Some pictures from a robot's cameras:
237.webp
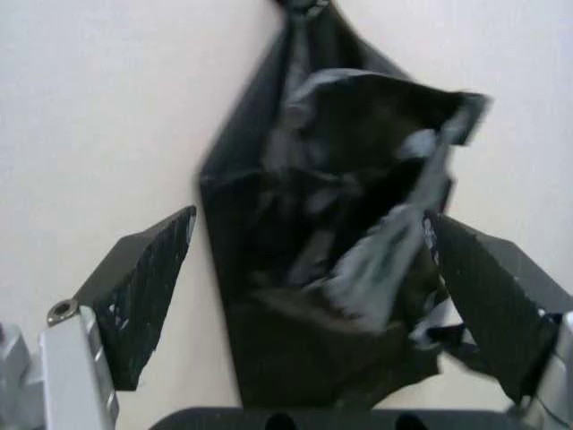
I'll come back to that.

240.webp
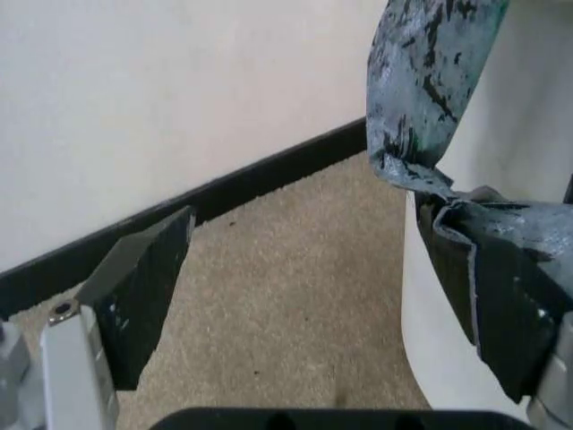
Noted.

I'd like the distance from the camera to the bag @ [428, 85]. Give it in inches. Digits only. 3.5
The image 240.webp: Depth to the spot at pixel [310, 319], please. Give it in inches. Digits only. 13.9
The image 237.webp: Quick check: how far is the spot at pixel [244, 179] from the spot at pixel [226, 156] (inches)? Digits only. 1.0
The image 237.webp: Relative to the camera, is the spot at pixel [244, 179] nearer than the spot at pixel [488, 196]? yes
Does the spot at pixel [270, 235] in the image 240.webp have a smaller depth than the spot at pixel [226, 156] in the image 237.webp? no
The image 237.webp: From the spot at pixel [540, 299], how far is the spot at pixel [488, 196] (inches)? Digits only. 23.0
